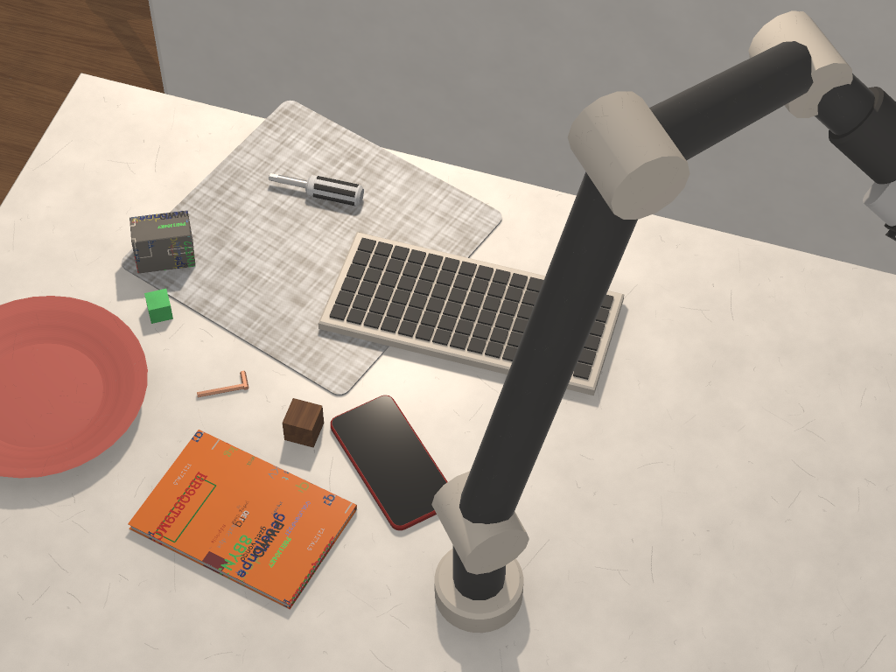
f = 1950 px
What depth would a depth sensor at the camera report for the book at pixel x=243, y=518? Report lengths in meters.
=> approx. 1.93 metres
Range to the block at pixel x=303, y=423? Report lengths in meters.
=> approx. 1.97 metres
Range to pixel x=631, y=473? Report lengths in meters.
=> approx. 1.97 metres
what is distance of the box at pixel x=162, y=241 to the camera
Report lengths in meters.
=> approx. 2.08 metres
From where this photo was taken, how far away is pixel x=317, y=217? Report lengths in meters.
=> approx. 2.17 metres
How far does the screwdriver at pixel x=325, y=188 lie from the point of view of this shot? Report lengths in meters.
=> approx. 2.16 metres
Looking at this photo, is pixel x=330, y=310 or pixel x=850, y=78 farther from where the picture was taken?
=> pixel x=330, y=310
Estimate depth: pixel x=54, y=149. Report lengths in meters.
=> approx. 2.23 metres
